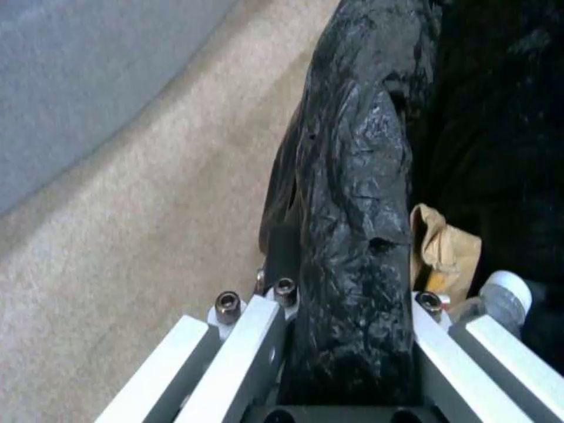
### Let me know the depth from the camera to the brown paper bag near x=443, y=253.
about 22.8 centimeters

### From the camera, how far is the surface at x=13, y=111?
about 30.7 centimeters

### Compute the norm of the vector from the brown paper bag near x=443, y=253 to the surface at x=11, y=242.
about 49.7 centimeters

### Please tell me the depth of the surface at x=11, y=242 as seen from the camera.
about 36.6 centimeters

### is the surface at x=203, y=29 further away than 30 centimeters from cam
yes

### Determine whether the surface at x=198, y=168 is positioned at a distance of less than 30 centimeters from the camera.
no

